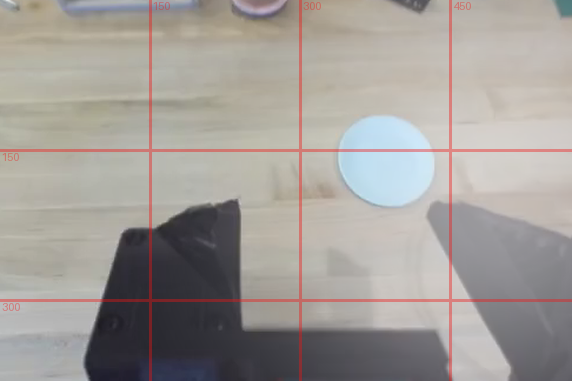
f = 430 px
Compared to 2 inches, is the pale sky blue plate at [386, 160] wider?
Yes

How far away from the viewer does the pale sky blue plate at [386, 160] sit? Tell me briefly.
Roughly 20.3 inches.

